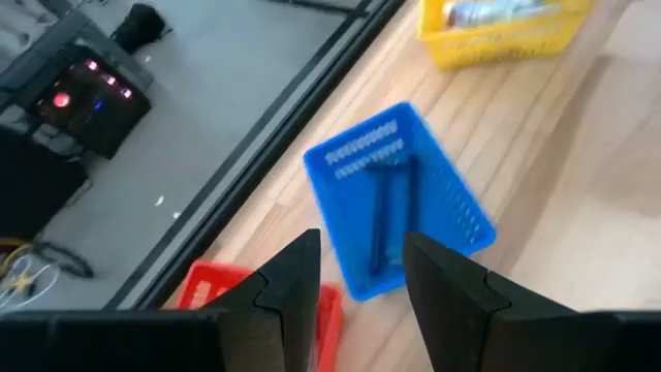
How far laterally do the gripper fingers have to travel to be aligned with the blue basket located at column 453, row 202?
3.6 inches right
How far laterally do the gripper fingers have to travel to be aligned with the dark blue razor?
1.3 inches right
Along the approach direction, how far must the gripper still advance to reach the dark blue razor?
7.7 inches
Along the approach direction, how far is the blue basket past the fingertips?
6.5 inches
